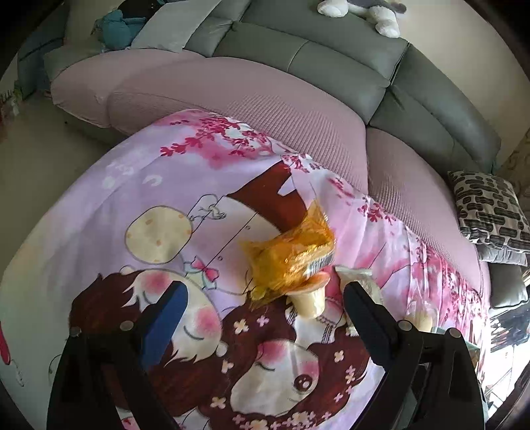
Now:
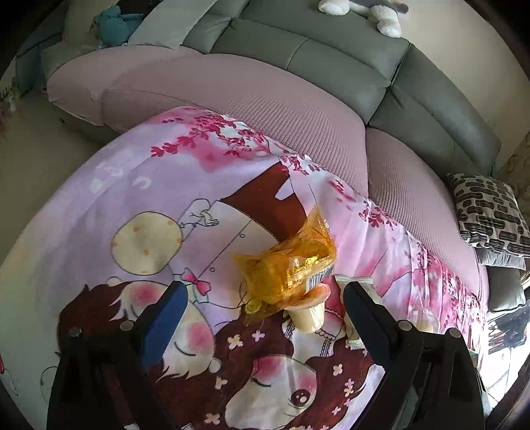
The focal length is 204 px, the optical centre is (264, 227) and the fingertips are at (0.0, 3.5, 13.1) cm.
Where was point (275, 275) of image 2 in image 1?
[278, 260]
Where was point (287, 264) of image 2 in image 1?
[289, 250]
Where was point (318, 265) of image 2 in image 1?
[317, 252]
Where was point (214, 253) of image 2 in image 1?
[222, 243]
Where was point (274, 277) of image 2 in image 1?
[277, 263]
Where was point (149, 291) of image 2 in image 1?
[161, 279]
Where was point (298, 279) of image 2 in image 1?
[299, 265]
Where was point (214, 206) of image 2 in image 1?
[221, 201]
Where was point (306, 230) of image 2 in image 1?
[306, 222]
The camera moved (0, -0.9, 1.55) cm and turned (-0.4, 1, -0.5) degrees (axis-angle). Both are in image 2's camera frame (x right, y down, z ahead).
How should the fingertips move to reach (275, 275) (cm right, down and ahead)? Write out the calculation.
Same point in image 1: (278, 260)
Lens distortion: small
Corrected for the turn = (278, 260) rotated by (0.4, -1, 0.5) degrees = (274, 259)
Parallax in y = 259 - 275 = -16 px
Pixels from centre = 259 - 227 = 32 px
Depth = (focal length * move down - pixels from centre * move ahead) / parallax = (204 * (-0.9) - 32 * 1.55) / (-16) = (-183.6 - 49.6) / (-16) = -233.2 / (-16) = 14.6 cm
Right of the camera = (x - centre x) * depth / focal length = (275 - 264) * 14.6 / 204 = 0.8 cm
Down from the camera = (y - centre y) * depth / focal length = (275 - 227) * 14.6 / 204 = 3.4 cm
Offset = (right, down, depth) - fingertips = (0.8, 3.4, 14.6) - (0.0, 3.5, 13.1) = (0.8, -0.1, 1.5) cm
Is that point where the fingertips would close? maybe
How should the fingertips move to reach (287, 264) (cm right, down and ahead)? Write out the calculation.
Same point in image 1: (289, 250)
Lens distortion: small
Corrected for the turn = (289, 250) rotated by (0.4, -1, 0.5) degrees = (285, 249)
Parallax in y = 249 - 264 = -15 px
Pixels from centre = 249 - 227 = 22 px
Depth = (focal length * move down - pixels from centre * move ahead) / parallax = (204 * (-0.9) - 22 * 1.55) / (-15) = (-183.6 - 34.1) / (-15) = -217.7 / (-15) = 14.5 cm
Right of the camera = (x - centre x) * depth / focal length = (287 - 264) * 14.5 / 204 = 1.6 cm
Down from the camera = (y - centre y) * depth / focal length = (264 - 227) * 14.5 / 204 = 2.6 cm
Offset = (right, down, depth) - fingertips = (1.6, 2.6, 14.5) - (0.0, 3.5, 13.1) = (1.6, -0.9, 1.4) cm
Is that point where the fingertips would close? no
